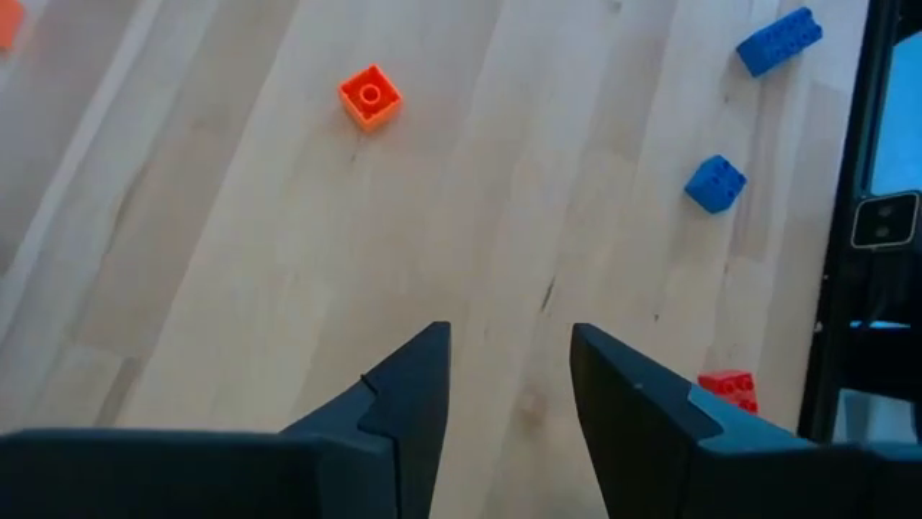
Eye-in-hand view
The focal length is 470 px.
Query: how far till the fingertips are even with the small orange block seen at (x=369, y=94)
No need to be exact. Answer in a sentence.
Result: Along where the gripper points, the separation between its tips and the small orange block seen at (x=369, y=94) is 25 cm.
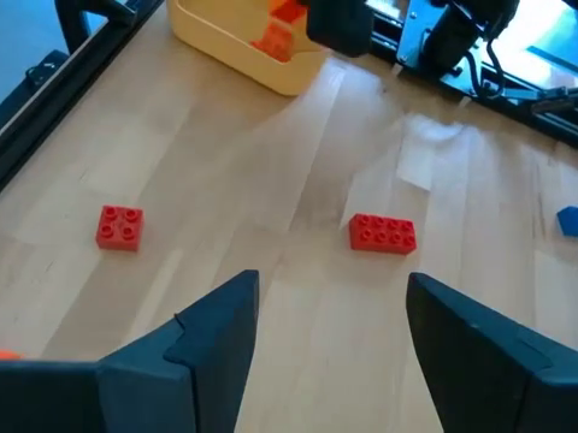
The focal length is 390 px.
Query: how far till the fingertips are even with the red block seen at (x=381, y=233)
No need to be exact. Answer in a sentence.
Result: Along where the gripper points, the separation between its tips and the red block seen at (x=381, y=233) is 27 cm.
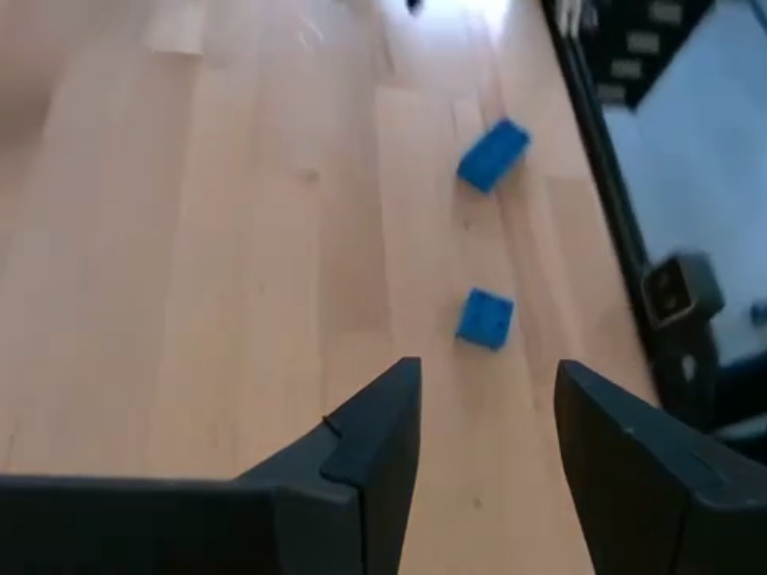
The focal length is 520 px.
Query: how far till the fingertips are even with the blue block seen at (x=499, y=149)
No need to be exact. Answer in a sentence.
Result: Along where the gripper points, the separation between its tips and the blue block seen at (x=499, y=149) is 35 cm.
